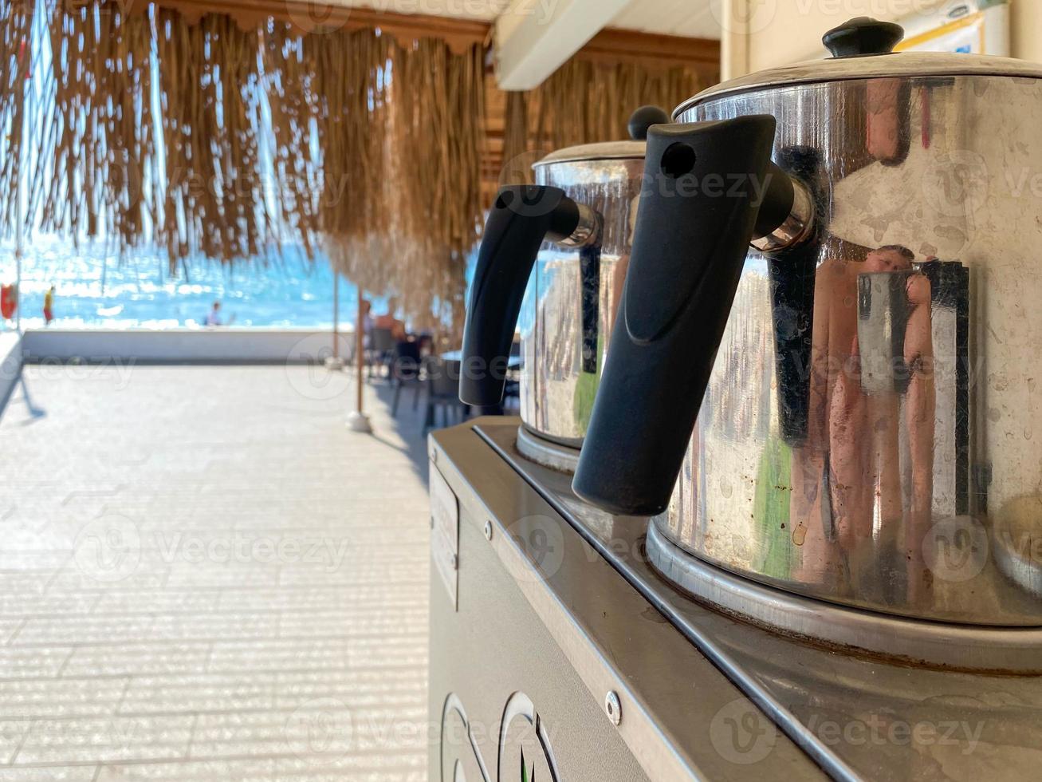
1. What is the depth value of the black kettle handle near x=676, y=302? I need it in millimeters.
460 millimeters, roughly.
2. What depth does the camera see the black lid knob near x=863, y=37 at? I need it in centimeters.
52.5 centimeters from the camera.
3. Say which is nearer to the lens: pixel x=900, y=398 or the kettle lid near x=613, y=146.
Pixel x=900, y=398 is nearer.
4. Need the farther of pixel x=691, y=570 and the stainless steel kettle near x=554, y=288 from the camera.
I'd go with the stainless steel kettle near x=554, y=288.
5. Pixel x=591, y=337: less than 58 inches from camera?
yes
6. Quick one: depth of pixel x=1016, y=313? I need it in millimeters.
Its depth is about 485 millimeters.
